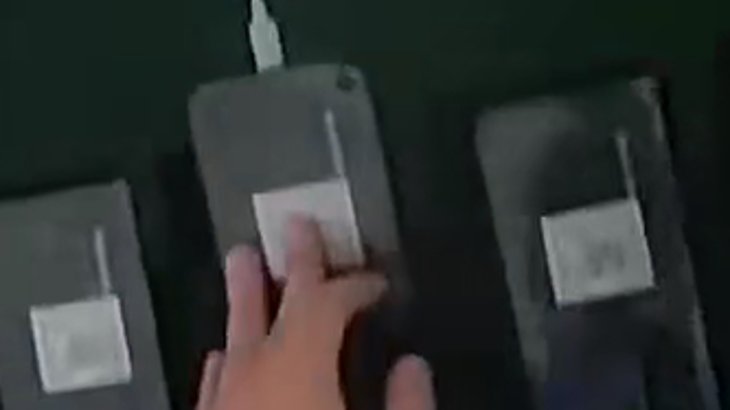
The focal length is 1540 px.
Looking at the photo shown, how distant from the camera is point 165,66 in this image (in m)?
0.643

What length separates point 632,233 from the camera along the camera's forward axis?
0.640 m

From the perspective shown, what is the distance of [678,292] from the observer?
0.638 m

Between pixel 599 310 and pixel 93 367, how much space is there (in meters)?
0.219

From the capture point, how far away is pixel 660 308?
639 millimetres

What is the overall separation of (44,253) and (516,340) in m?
0.207

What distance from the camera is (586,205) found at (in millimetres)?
642

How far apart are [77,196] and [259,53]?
10.5 cm

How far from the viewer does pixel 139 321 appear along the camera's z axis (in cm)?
66.6

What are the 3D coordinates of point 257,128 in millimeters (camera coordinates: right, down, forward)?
(-45, -32, 635)

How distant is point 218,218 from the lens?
64.5cm

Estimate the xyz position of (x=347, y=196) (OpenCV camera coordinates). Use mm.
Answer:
(-7, -4, 637)

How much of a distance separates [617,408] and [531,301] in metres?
0.056

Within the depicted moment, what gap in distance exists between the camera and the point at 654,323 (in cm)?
63.9

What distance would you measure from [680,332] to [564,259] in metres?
0.056

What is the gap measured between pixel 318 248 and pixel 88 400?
12.5 cm

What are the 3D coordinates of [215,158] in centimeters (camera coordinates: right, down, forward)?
(-6.2, -1.9, 63.9)

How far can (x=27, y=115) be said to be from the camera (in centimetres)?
65.8
